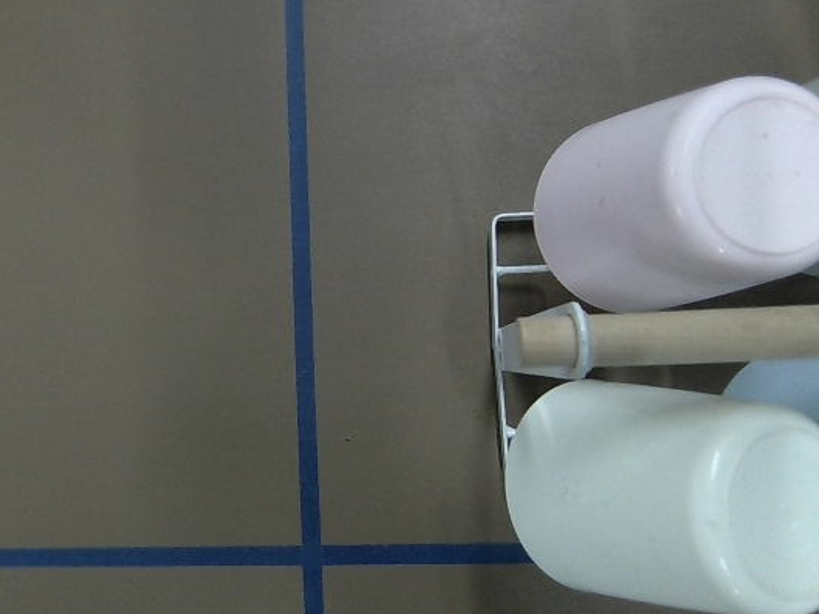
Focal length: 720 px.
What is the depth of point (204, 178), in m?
0.386
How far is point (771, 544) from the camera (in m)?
0.186
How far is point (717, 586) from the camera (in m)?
0.187
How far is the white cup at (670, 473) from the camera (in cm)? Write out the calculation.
Real span ≈ 6.3 cm
Endpoints: (653, 602), (681, 391)
Span in the image = sqrt((681 - 653)^2 + (602 - 391)^2) = 213 px
Distance from the camera = focal length * real span / span in the image = 720 * 6.3 / 213 = 21.3 cm
